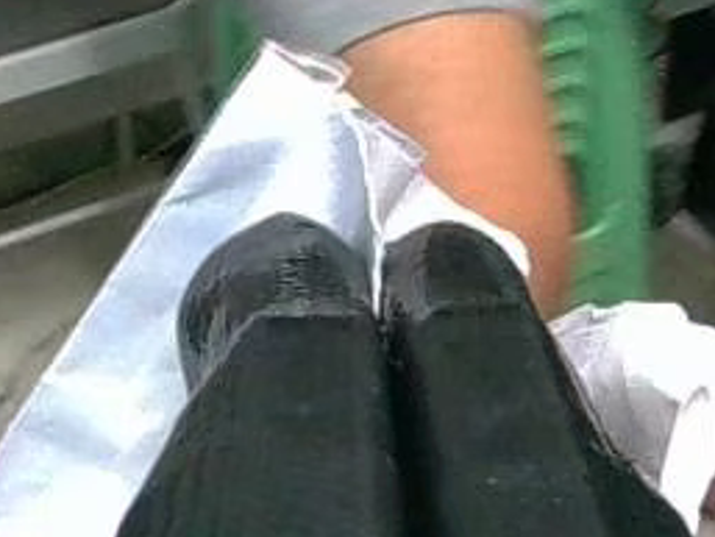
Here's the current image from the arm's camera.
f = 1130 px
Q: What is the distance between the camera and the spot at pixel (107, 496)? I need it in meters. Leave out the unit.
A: 0.104
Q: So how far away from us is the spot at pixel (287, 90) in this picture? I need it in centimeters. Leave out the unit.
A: 11.0
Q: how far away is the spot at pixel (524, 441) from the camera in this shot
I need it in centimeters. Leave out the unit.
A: 6.8
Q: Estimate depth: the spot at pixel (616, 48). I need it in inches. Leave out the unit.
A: 33.5
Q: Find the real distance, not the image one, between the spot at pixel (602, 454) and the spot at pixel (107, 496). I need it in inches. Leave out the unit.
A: 2.0
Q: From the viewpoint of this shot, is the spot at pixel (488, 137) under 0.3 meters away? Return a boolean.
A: False
